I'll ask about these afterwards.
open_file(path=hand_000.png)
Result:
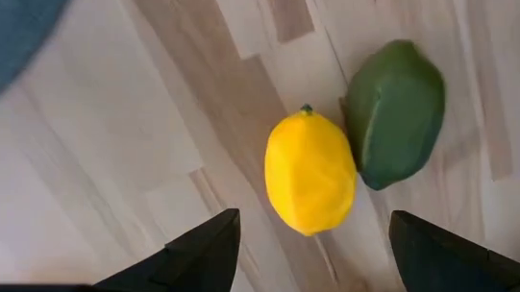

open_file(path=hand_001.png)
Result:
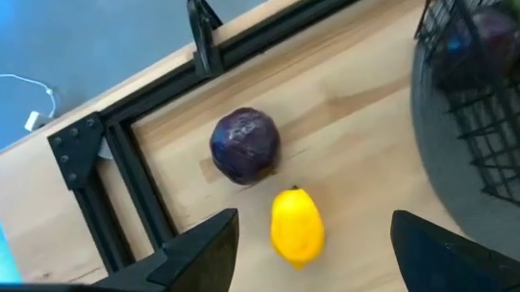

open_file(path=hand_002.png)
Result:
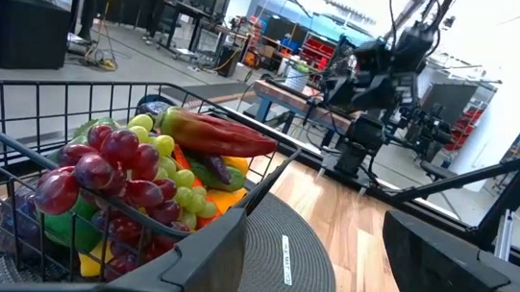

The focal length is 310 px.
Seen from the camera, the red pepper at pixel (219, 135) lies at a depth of 33.9 cm.
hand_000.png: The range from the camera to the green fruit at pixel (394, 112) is 15.0 cm.
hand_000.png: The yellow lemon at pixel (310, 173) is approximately 4.8 cm in width.
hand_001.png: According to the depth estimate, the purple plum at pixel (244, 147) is 25.9 cm from the camera.
